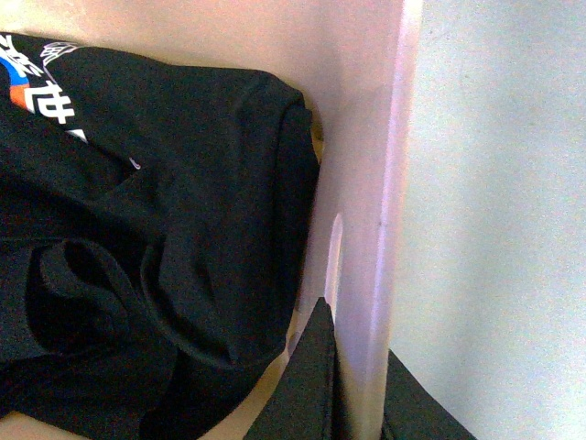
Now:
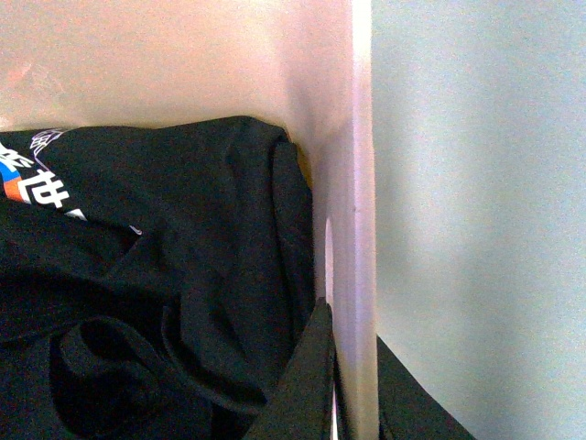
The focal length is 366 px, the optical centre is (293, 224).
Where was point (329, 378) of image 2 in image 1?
on the gripper
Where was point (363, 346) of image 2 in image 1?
on the gripper
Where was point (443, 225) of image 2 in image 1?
[413, 302]
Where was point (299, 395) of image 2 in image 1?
on the gripper
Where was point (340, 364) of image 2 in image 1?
on the gripper
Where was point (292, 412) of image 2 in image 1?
on the gripper
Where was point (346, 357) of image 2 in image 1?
on the gripper
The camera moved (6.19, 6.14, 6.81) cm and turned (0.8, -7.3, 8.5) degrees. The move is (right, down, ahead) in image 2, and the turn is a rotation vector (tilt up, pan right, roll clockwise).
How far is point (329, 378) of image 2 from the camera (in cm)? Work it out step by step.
Same point in image 1: it moves with the camera, so can't triangulate
Depth ≈ 7.0 cm
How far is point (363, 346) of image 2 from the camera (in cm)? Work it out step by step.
Same point in image 1: it moves with the camera, so can't triangulate
Depth ≈ 7.6 cm
